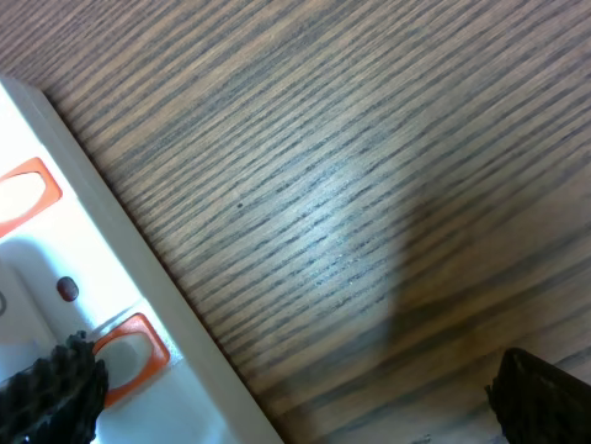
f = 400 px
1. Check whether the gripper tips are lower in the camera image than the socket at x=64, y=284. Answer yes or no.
Yes
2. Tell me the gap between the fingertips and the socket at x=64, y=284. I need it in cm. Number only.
6.8
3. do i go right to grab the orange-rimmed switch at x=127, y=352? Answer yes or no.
No
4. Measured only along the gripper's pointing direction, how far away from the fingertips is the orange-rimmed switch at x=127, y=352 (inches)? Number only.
0.3
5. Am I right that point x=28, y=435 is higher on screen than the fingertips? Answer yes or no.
No
